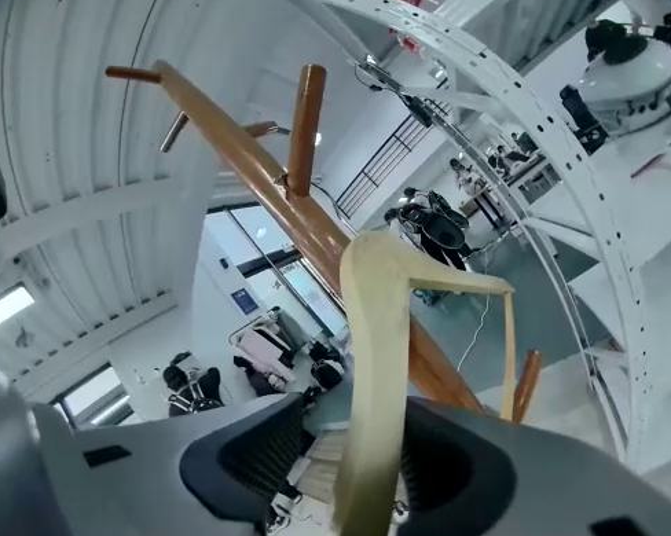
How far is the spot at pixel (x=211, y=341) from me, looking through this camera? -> Approx. 2299 mm.
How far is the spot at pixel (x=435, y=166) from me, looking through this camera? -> Approx. 4422 mm.
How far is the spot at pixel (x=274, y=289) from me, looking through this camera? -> Approx. 3833 mm.
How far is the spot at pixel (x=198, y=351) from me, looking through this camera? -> Approx. 2137 mm.
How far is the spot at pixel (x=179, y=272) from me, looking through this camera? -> Approx. 2060 mm.
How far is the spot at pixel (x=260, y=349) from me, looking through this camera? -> Approx. 2355 mm.
